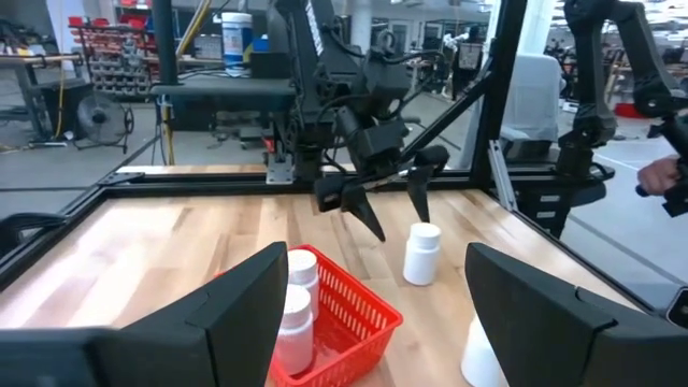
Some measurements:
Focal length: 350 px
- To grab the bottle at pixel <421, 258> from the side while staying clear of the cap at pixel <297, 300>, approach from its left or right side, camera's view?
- right
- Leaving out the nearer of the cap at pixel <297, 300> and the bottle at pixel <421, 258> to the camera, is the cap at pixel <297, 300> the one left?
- no
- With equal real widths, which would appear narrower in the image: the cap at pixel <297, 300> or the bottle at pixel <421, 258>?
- the bottle
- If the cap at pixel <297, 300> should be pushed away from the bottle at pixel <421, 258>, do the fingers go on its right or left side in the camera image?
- right
